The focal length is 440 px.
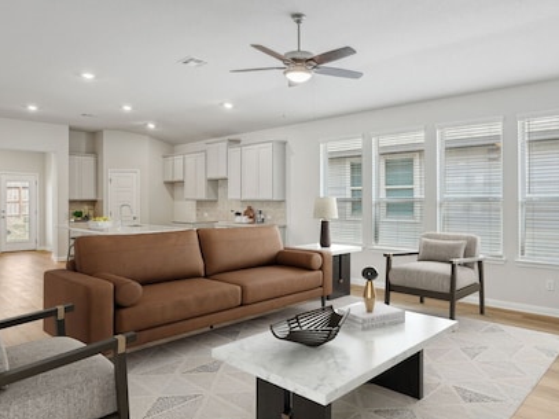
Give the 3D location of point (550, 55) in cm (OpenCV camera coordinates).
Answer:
(251, -142, 388)

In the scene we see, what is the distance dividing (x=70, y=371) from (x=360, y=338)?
5.00ft

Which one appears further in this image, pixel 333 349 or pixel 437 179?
pixel 437 179

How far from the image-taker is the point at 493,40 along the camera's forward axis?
3704 millimetres

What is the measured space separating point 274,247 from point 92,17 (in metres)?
2.82

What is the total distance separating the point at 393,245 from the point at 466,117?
2001 mm

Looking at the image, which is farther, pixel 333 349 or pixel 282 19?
pixel 282 19

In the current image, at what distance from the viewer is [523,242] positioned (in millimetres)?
4828

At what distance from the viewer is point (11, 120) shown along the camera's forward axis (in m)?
8.15

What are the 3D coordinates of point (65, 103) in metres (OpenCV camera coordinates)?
(-3.22, -1.61, 6.82)

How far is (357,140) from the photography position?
6481 mm

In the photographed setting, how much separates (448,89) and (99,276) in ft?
13.8

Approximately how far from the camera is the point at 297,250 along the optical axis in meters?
4.86

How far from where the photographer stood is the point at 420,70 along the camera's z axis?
456 cm

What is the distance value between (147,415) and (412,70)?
3962 mm

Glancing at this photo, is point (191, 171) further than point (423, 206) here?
Yes

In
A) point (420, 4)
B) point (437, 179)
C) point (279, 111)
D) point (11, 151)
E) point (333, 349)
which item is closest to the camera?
point (333, 349)

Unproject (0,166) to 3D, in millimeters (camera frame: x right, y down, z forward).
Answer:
(-6413, -1000, 10583)

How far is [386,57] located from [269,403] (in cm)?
338

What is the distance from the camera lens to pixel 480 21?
3345 millimetres

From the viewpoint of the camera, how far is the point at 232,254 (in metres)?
4.55

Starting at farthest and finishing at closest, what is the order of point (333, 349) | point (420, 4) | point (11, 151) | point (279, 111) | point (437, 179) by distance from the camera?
point (11, 151), point (279, 111), point (437, 179), point (420, 4), point (333, 349)

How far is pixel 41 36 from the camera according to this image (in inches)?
158
